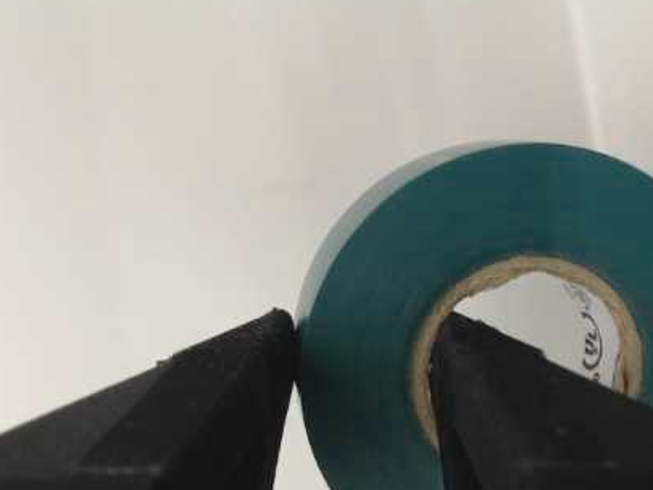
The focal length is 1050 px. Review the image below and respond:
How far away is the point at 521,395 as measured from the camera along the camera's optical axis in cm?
10.8

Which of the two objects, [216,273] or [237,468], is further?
[216,273]

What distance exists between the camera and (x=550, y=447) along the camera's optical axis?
0.09 metres

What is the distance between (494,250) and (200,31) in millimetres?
120

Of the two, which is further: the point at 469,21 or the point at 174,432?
the point at 469,21

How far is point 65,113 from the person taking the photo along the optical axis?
23.6 centimetres

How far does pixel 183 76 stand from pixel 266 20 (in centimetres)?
2.4

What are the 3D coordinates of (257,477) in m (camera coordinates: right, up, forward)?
(-0.009, -0.031, 0.140)

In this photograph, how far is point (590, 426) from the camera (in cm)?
9.8

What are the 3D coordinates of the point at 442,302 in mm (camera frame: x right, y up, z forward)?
(16, -8, 146)

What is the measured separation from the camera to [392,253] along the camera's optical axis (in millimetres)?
145

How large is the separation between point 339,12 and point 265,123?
32 millimetres

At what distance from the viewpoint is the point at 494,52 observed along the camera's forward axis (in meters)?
0.25

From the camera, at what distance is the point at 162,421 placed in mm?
103

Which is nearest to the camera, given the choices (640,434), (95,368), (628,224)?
(640,434)

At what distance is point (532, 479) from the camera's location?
88mm

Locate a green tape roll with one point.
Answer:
(524,340)
